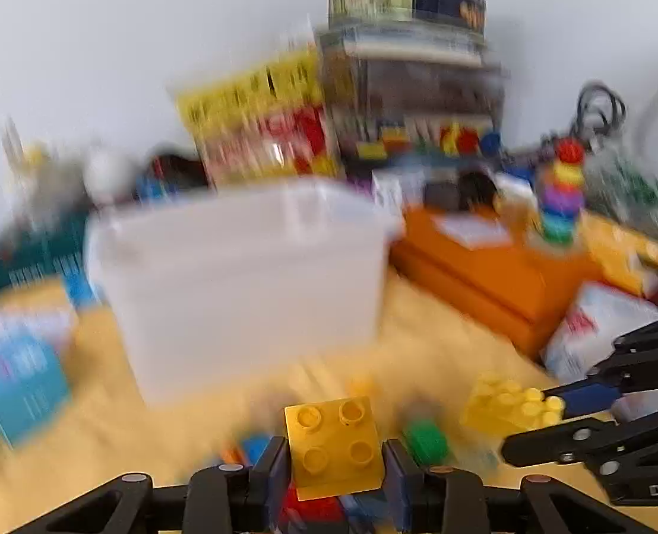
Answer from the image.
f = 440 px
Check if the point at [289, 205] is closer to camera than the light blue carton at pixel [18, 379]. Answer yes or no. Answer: no
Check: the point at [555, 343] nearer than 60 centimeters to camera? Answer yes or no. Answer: yes
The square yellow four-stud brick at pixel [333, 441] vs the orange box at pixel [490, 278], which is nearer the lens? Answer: square yellow four-stud brick
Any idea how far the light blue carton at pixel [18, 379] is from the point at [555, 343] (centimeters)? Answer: 49.1
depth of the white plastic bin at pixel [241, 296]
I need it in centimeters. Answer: 35.3
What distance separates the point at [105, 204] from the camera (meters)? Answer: 0.658
